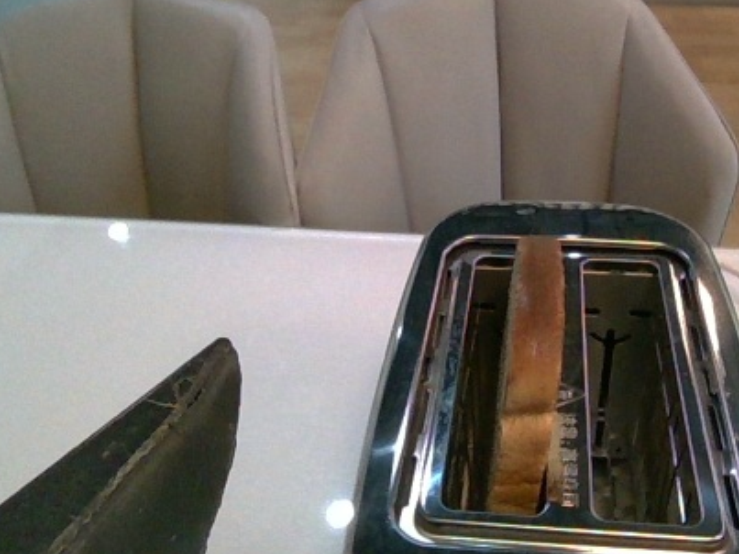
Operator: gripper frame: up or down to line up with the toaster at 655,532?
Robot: down
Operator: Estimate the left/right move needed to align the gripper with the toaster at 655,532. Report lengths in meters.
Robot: right by 0.050 meters
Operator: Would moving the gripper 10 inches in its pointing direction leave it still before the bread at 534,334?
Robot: no
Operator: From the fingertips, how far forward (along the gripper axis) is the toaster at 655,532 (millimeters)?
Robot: around 78 millimeters
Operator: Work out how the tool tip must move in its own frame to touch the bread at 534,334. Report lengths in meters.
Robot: right by 0.013 meters, down by 0.111 meters, forward by 0.140 meters
